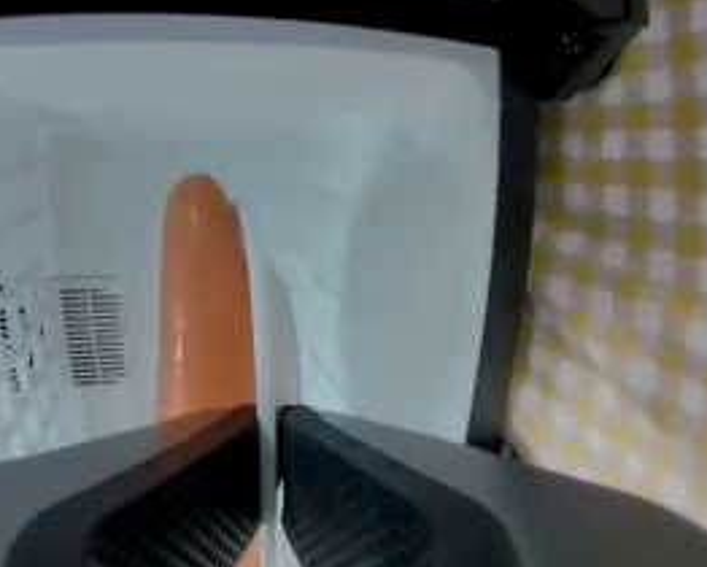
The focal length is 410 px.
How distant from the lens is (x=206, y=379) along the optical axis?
0.121m

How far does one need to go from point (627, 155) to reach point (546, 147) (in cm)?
3.7

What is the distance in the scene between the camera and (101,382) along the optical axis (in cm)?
29.3

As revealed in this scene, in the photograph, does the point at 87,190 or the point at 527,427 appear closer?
the point at 527,427

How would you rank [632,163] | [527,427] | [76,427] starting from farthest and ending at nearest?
[76,427] > [527,427] > [632,163]

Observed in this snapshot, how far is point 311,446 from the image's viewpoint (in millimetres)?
99

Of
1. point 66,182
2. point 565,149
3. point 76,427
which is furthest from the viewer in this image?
point 76,427

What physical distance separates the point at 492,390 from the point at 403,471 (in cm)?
10.1

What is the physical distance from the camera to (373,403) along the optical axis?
23.1 cm

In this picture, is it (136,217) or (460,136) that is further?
(136,217)

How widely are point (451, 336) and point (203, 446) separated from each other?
111 millimetres

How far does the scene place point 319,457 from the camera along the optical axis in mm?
97

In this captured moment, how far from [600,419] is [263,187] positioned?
24.9cm

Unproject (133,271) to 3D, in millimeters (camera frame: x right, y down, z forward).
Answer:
(-165, -6, 280)

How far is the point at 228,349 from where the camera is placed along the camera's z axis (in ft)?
0.403

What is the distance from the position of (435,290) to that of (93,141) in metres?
0.250

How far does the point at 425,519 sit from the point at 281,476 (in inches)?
2.02

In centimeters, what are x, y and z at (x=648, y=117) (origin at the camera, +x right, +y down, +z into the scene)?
(10.3, -5.2, 12.1)

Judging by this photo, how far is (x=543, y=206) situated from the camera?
0.169 m

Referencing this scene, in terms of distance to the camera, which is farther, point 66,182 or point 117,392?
point 117,392

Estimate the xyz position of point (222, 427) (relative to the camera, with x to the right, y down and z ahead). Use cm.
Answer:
(-3.2, 3.8, 10.0)

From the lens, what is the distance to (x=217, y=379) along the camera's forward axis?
12.1 cm

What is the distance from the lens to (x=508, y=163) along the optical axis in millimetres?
139
